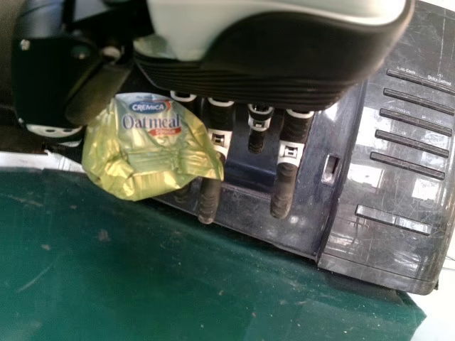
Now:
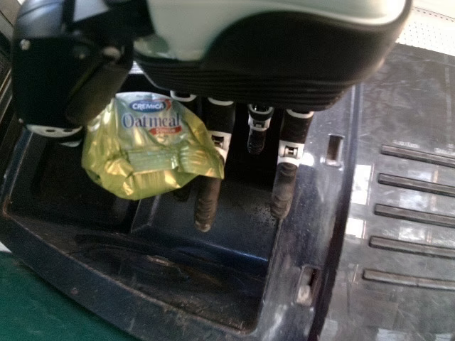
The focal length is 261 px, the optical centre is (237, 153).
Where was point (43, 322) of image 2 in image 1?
[120, 209]
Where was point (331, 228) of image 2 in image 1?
[350, 128]
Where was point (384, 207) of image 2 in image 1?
[387, 110]
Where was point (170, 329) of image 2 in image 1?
[227, 205]
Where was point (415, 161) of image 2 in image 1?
[412, 82]
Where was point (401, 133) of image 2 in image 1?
[402, 61]
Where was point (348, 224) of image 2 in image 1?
[361, 119]
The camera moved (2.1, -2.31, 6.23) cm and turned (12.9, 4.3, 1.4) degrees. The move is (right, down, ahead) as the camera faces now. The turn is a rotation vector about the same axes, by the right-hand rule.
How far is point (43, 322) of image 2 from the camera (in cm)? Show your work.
In image 1: (120, 209)
Lens distortion: too large to triangulate
Depth by eye ~ 12.5 cm
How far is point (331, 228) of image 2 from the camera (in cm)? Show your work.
In image 1: (350, 128)
Lens distortion: too large to triangulate
Depth by eye ~ 15.4 cm
